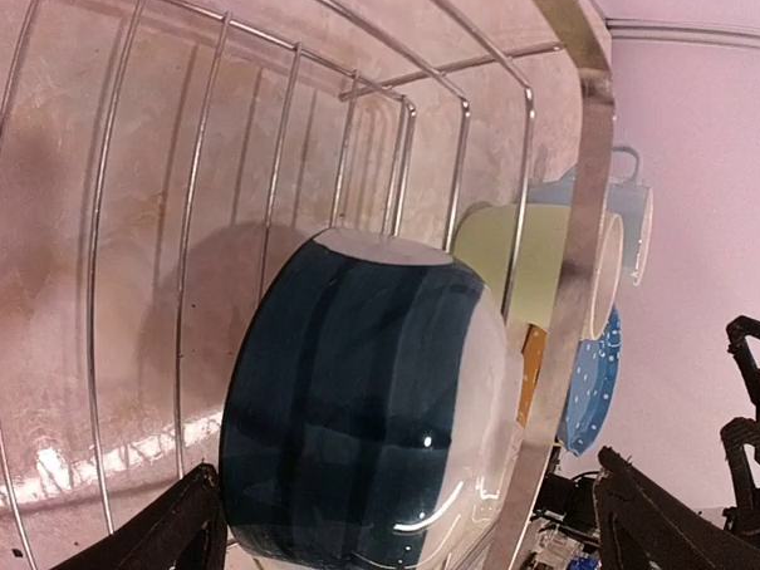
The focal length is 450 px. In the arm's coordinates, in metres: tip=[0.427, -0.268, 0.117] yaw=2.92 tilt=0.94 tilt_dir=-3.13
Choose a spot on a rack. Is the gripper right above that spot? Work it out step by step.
Rack: pixel (559, 8)
Spot straight below the gripper: (188, 363)
Gap right in the picture ≈ 0.069 m
Gap up in the picture ≈ 0.118 m
Picture right, in the arm's axes = (cos(yaw), sin(yaw)) = (cos(2.92), sin(2.92)) = (-0.976, 0.220)
Picture up, in the arm's axes = (-sin(yaw), cos(yaw)) = (-0.220, -0.976)
Move = gap right × picture right + gap up × picture up = 0.069 × (-0.976, 0.220) + 0.118 × (-0.220, -0.976) = (-0.093, -0.100) m
New position = tip + move = (0.427, -0.268) + (-0.093, -0.100) = (0.334, -0.368) m
Distance to move = √((-0.093)² + (-0.100)²) = 0.137 m
Lined up (within 0.02 m)? 0.137 ≥ 0.02, so no
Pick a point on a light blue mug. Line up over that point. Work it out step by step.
Light blue mug: pixel (629, 198)
Spot straight below the gripper: (188, 363)
Gap right in the picture ≈ 0.290 m
Gap up in the picture ≈ 0.040 m
Picture right, in the arm's axes = (cos(yaw), sin(yaw)) = (cos(2.92), sin(2.92)) = (-0.976, 0.220)
Picture up, in the arm's axes = (-sin(yaw), cos(yaw)) = (-0.220, -0.976)
Move = gap right × picture right + gap up × picture up = 0.290 × (-0.976, 0.220) + 0.040 × (-0.220, -0.976) = (-0.292, 0.025) m
New position = tip + move = (0.427, -0.268) + (-0.292, 0.025) = (0.135, -0.243) m
Distance to move = √((-0.292)² + 0.025²) = 0.293 m
Lined up before the move (within 0.02 m)? 0.293 ≥ 0.02, so no
